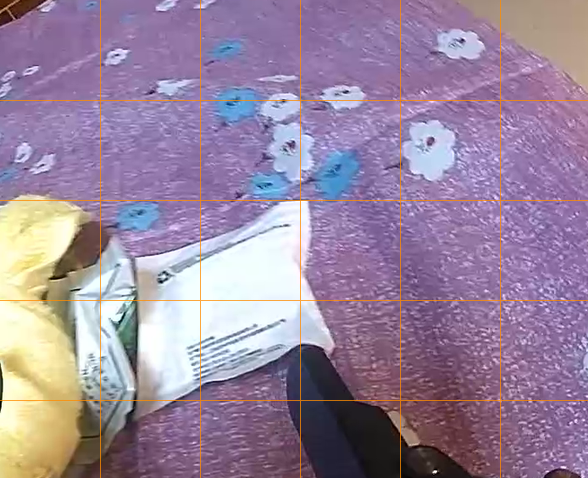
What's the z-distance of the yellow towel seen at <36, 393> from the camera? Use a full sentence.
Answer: The yellow towel seen at <36, 393> appears at a camera distance of 137 millimetres.
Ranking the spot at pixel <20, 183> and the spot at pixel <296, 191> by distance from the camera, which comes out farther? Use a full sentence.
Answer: Comparing the spot at pixel <296, 191> and the spot at pixel <20, 183>, the more distant object is the spot at pixel <20, 183>.
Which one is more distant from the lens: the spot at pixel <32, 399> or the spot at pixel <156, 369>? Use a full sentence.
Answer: Of the spot at pixel <32, 399> and the spot at pixel <156, 369>, the more remote from the camera is the spot at pixel <156, 369>.
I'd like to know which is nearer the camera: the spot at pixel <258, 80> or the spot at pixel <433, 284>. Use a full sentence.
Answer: Out of the spot at pixel <258, 80> and the spot at pixel <433, 284>, closest to the camera is the spot at pixel <433, 284>.
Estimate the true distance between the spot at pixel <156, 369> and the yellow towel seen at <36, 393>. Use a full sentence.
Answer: The estimated distance from the yellow towel seen at <36, 393> to the spot at pixel <156, 369> is 49 millimetres.
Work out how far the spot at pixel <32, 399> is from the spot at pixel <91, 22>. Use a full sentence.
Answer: The direct distance between the spot at pixel <32, 399> and the spot at pixel <91, 22> works out to 419 millimetres.
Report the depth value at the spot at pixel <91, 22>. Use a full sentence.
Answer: The z-distance from the camera to the spot at pixel <91, 22> is 443 millimetres.
